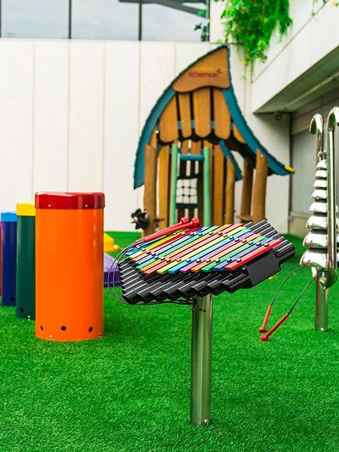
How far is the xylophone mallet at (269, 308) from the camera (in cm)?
400.4
